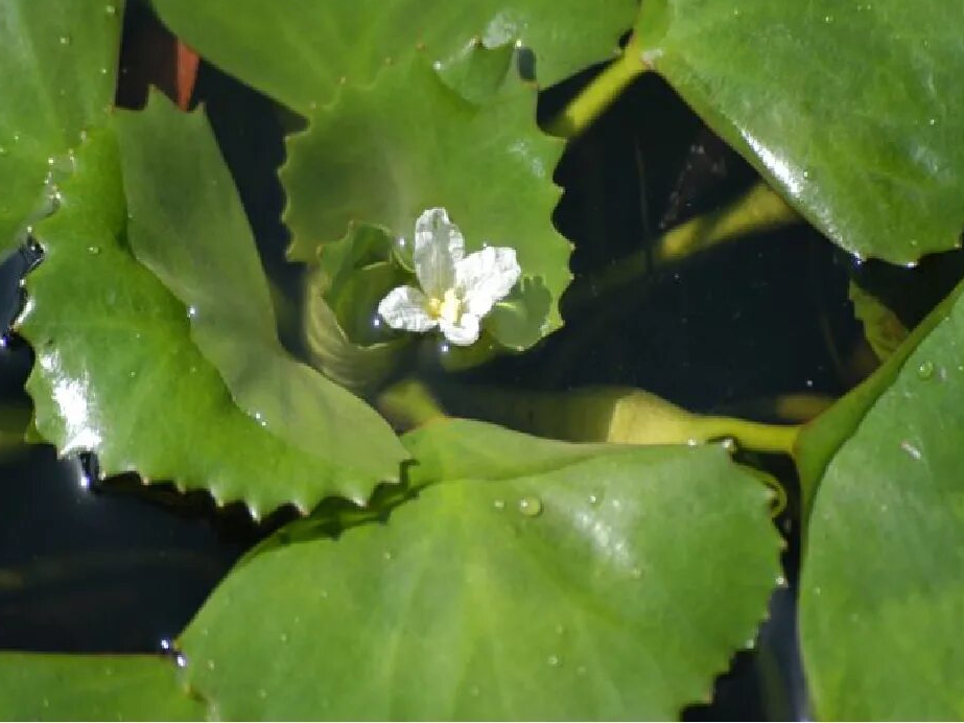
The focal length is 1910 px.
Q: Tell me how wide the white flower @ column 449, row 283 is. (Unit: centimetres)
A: 1.3 centimetres.
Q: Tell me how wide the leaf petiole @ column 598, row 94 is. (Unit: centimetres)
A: 0.4 centimetres.
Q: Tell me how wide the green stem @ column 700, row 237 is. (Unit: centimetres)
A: 0.4 centimetres.
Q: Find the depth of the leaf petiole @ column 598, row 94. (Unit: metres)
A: 0.240 metres.
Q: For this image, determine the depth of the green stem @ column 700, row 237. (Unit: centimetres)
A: 24.3 centimetres.
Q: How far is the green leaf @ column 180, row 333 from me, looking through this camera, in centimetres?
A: 20.6 centimetres.
